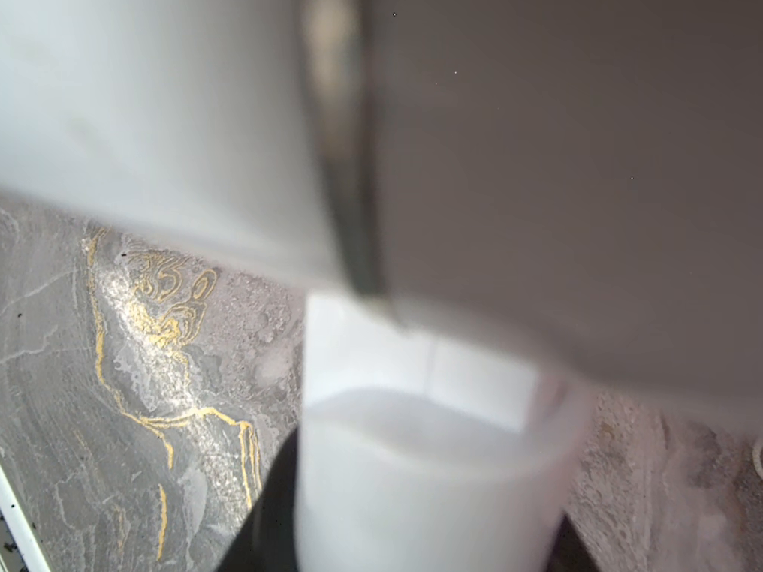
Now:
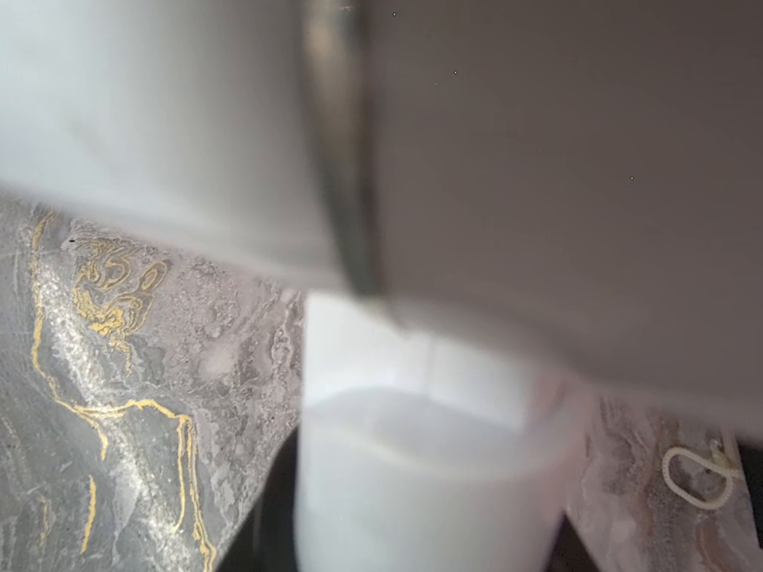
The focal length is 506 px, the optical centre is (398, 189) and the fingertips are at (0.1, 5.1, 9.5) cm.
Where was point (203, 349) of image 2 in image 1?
[258, 355]
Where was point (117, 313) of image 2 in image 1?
[172, 323]
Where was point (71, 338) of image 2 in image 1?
[131, 351]
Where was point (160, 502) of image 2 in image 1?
[227, 508]
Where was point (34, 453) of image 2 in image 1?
[105, 464]
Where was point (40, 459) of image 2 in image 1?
[111, 470]
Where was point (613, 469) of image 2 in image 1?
[697, 461]
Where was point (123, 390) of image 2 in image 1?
[184, 399]
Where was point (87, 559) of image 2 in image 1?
[163, 565]
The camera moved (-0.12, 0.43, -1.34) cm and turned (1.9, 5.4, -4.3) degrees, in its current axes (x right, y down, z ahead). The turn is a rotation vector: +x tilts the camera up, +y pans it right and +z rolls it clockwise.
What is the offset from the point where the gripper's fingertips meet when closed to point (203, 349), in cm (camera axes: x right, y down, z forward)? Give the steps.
Same point in image 1: (258, 355)
Lens distortion: small
Without the rotation = (258, 355) rotated by (-1.9, -5.4, 4.3) degrees = (190, 366)
Parallax in y = 366 - 349 = 17 px
Pixels from centre = 366 - 189 = 177 px
Depth = (focal length × move down - pixels from centre × move ahead) / parallax = (506 × 0.43 - 177 × (-1.34)) / 17 = (217.58 - (-237.18)) / 17 = 454.76 / 17 = 26.8 cm
Right of the camera ≈ -10.3 cm
Down from the camera ≈ 7.9 cm
Offset = (right, down, depth) - fingertips = (-10.3, 7.9, 26.8) - (0.1, 5.1, 9.5) = (-10.4, 2.8, 17.3) cm
Would the fingertips close on that exact spot? no
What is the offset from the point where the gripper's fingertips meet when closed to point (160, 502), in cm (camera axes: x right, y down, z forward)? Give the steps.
Same point in image 1: (227, 508)
Lens distortion: small
Without the rotation = (227, 508) rotated by (-1.9, -5.4, 4.3) degrees = (141, 529)
Parallax in y = 529 - 502 = 27 px
Pixels from centre = 529 - 189 = 340 px
Depth = (focal length × move down - pixels from centre × move ahead) / parallax = (506 × 0.43 - 340 × (-1.34)) / 27 = (217.58 - (-455.6)) / 27 = 673.18 / 27 = 24.9 cm
Right of the camera ≈ -11.8 cm
Down from the camera ≈ 14.4 cm
Offset = (right, down, depth) - fingertips = (-11.8, 14.4, 24.9) - (0.1, 5.1, 9.5) = (-11.9, 9.3, 15.4) cm
Would the fingertips close on that exact spot? no
